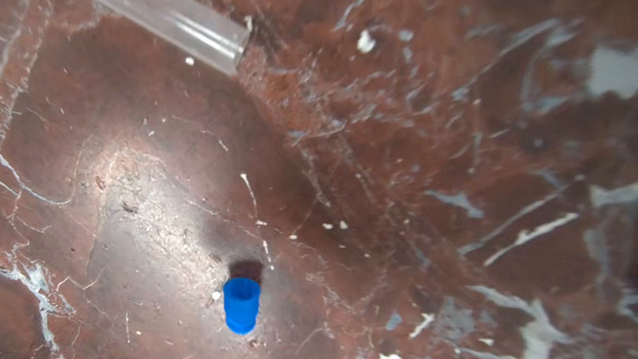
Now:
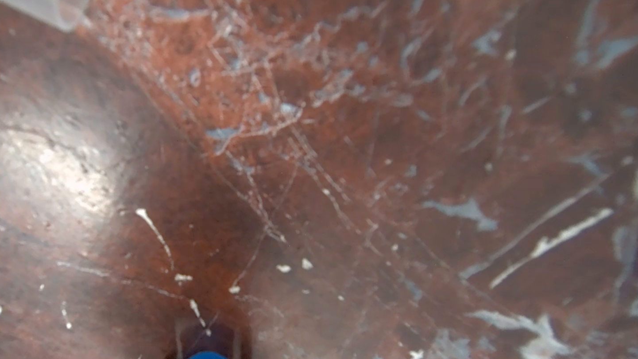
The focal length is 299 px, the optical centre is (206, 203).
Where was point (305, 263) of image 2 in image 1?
[342, 224]
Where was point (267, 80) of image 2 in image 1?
[325, 106]
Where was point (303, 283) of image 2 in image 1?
[340, 240]
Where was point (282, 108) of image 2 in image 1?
[333, 122]
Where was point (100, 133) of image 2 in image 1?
[230, 127]
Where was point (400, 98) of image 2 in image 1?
[405, 122]
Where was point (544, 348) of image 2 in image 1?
[542, 333]
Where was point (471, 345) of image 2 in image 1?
[475, 316]
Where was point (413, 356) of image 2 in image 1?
[425, 317]
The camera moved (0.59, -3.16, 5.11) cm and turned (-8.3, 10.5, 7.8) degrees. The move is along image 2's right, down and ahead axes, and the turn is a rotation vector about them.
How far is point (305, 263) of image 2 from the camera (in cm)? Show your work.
Match in image 1: (342, 224)
Lens distortion: small
Without the rotation = (342, 224) rotated by (8.3, -10.5, -7.8) degrees = (279, 167)
Disparity in y = 167 - 263 = -96 px
Pixels from centre = 167 - 203 = -36 px
Depth = (focal length · move down - pixels from centre · move ahead) / disparity = (299 · (-3.16) - (-36) · 5.11) / (-96) = (-944.84 - (-183.96)) / (-96) = -760.88 / (-96) = 7.9 cm
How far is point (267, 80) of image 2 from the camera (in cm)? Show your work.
Match in image 1: (325, 106)
Lens distortion: small, but non-square pixels can throw off triangulation
Estimated depth ≈ 6.2 cm
